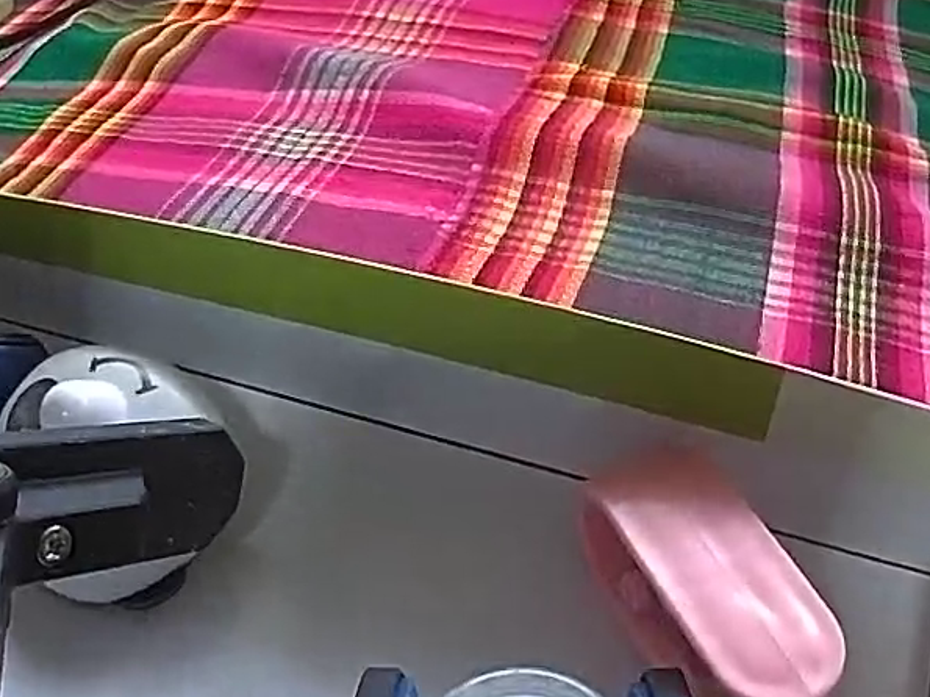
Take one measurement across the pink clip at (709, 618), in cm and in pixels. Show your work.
Actual size: about 2.3 cm
Opposite edges: (650, 663), (790, 559)
Size in the image = sqrt((790 - 650)^2 + (663 - 559)^2) = 174 px
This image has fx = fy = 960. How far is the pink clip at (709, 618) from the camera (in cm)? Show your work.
Depth = focal length * actual size / size in the image = 960 * 2.3 / 174 = 12.7 cm
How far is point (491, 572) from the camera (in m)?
0.145
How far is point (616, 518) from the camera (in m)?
0.129
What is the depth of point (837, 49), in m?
0.268
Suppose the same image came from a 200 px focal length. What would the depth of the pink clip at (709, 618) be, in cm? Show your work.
Depth = focal length * actual size / size in the image = 200 * 2.3 / 174 = 2.6 cm
